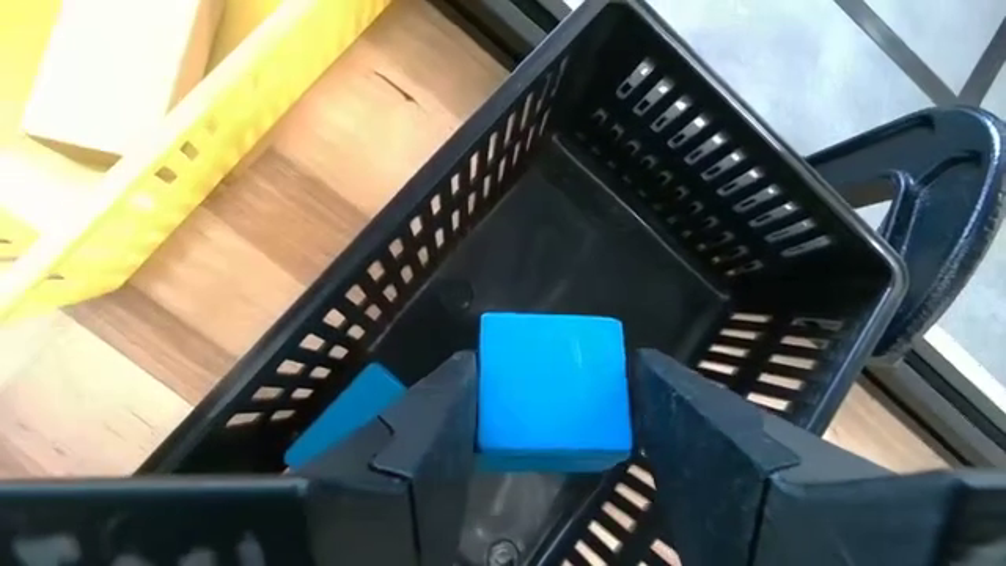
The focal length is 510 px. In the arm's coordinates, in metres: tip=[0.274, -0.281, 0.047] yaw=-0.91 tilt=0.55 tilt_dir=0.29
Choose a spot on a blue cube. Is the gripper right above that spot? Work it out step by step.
Blue cube: at (552, 387)
Going straight down, the gripper lands at: (558, 371)
Offset right in the picture ≈ -0.005 m
Offset up in the picture ≈ -0.003 m
Picture right, in the arm's axes = (cos(yaw), sin(yaw)) = (cos(-0.91), sin(-0.91)) = (0.614, -0.790)
Picture up, in the arm's axes = (-sin(yaw), cos(yaw)) = (0.790, 0.614)
Move = offset right * picture right + offset up * picture up = -0.005 * (0.614, -0.790) + (-0.003) * (0.790, 0.614) = (-0.005, 0.002) m
Target = tip + move = (0.274, -0.281) + (-0.005, 0.002) = (0.269, -0.279) m
Distance to move = sqrt((-0.005)^2 + 0.002^2) = 0.005 m
Lined up (within 0.02 m)? 0.005 < 0.02, so yes
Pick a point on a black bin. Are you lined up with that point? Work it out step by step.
Black bin: at (739, 236)
Going straight down, the gripper lands at: (558, 371)
Offset right in the picture ≈ 0.069 m
Offset up in the picture ≈ 0.040 m
Picture right, in the arm's axes = (cos(yaw), sin(yaw)) = (cos(-0.91), sin(-0.91)) = (0.614, -0.790)
Picture up, in the arm's axes = (-sin(yaw), cos(yaw)) = (0.790, 0.614)
Move = offset right * picture right + offset up * picture up = 0.069 * (0.614, -0.790) + 0.040 * (0.790, 0.614) = (0.074, -0.030) m
Target = tip + move = (0.274, -0.281) + (0.074, -0.030) = (0.348, -0.311) m
Distance to move = sqrt(0.074^2 + (-0.030)^2) = 0.080 m
Lined up (within 0.02 m)? 0.080 >= 0.02, so no
